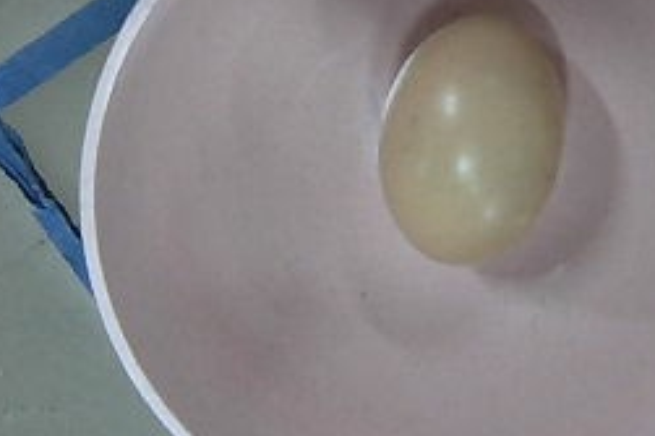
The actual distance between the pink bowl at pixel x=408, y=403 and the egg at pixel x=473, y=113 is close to 2.9 in.
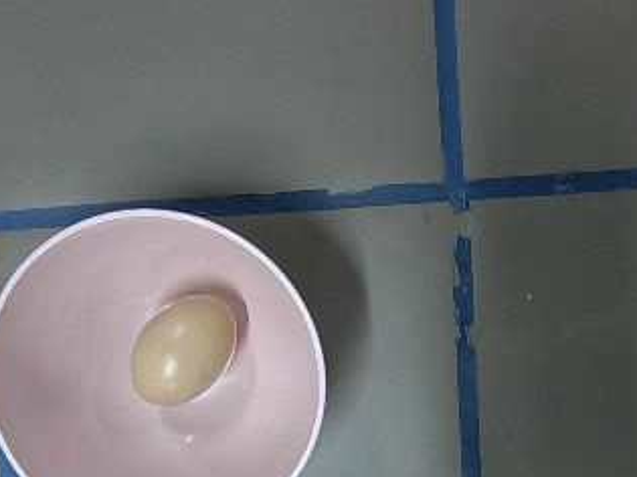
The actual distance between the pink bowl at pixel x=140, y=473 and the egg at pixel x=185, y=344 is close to 2.8 in.
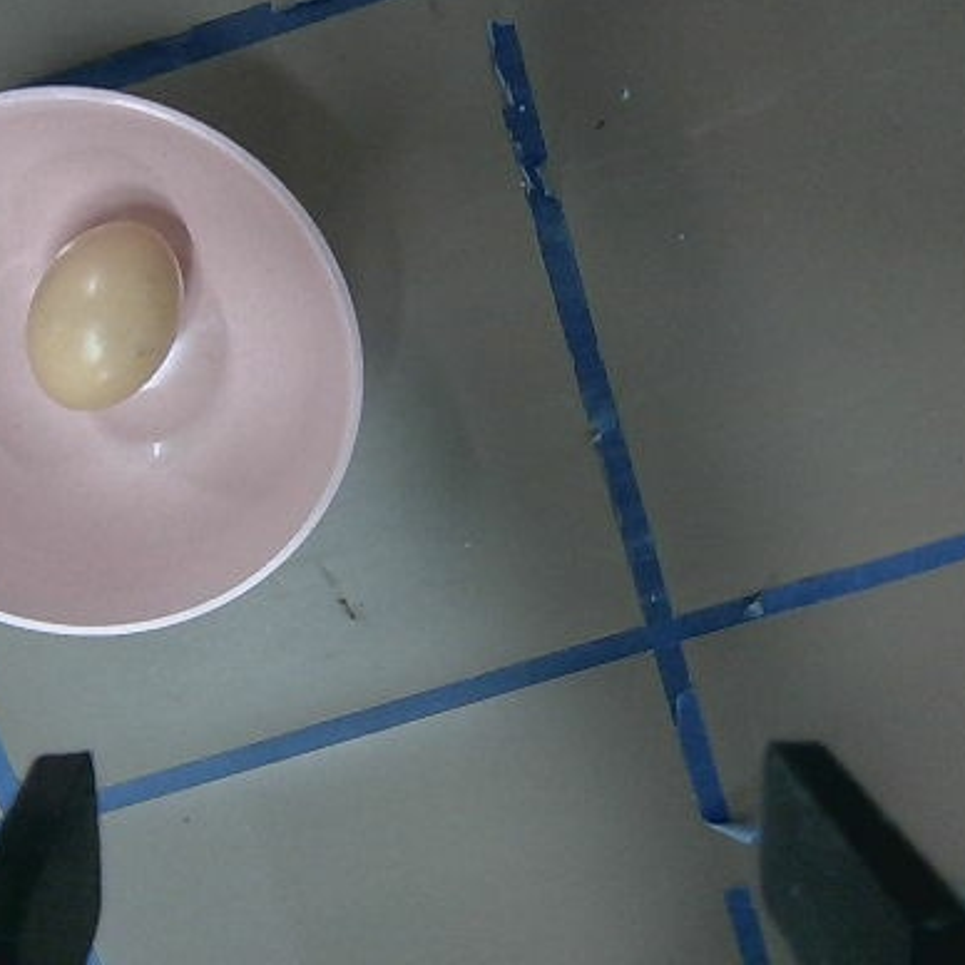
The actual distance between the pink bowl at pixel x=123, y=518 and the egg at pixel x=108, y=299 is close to 2.8 in.
